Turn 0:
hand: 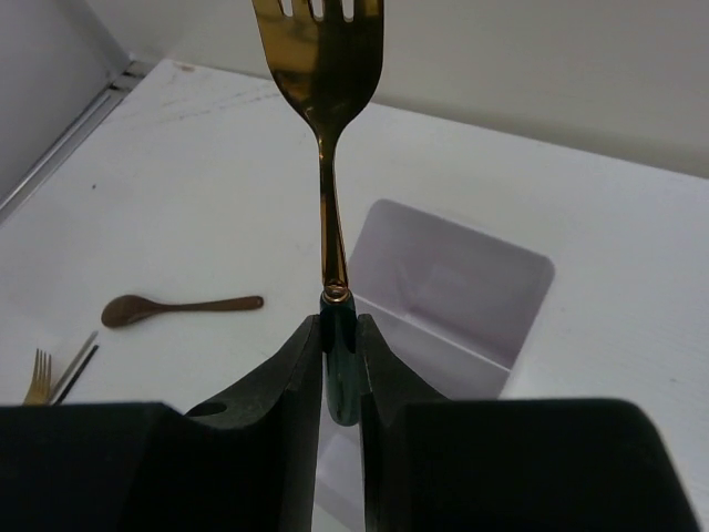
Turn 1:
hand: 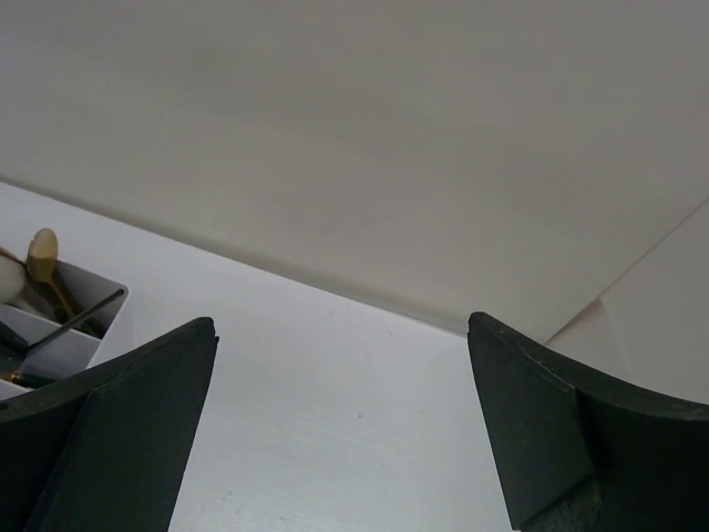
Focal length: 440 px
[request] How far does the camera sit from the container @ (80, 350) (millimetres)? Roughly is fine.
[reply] roughly 385 mm
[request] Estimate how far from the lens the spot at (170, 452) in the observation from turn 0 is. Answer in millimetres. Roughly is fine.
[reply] roughly 36 mm
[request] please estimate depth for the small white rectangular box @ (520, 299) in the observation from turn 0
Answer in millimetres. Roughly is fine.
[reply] roughly 222 mm
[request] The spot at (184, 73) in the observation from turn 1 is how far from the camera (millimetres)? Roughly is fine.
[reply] roughly 445 mm
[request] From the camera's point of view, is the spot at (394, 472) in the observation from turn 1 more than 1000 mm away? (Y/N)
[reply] N
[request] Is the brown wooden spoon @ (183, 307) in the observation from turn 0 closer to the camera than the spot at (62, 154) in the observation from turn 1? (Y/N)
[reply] Y
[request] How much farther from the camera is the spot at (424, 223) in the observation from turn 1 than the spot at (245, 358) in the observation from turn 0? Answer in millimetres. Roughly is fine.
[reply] 191 mm
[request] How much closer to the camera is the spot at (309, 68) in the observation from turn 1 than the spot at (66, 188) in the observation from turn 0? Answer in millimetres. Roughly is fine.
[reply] 89 mm
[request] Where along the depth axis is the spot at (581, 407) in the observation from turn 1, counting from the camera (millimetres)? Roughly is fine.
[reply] roughly 75 mm
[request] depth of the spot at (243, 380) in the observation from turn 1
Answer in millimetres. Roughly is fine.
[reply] roughly 505 mm
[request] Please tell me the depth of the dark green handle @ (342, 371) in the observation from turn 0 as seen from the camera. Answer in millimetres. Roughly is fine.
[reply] roughly 134 mm
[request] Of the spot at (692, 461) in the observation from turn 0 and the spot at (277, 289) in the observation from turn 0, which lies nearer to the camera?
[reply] the spot at (692, 461) in the observation from turn 0
